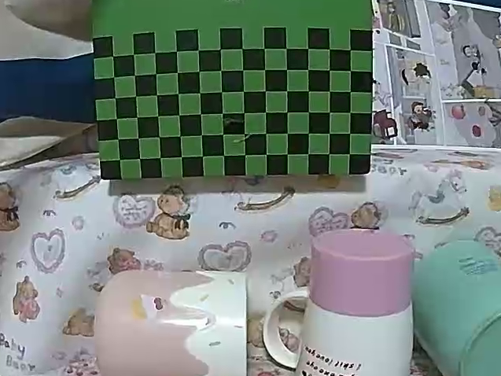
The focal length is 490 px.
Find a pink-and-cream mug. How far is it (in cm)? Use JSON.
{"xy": [168, 336], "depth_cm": 27.7}
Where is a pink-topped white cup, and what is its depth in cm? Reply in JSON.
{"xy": [351, 360], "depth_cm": 27.1}
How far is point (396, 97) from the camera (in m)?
0.404
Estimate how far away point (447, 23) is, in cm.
40.6
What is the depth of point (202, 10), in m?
0.267
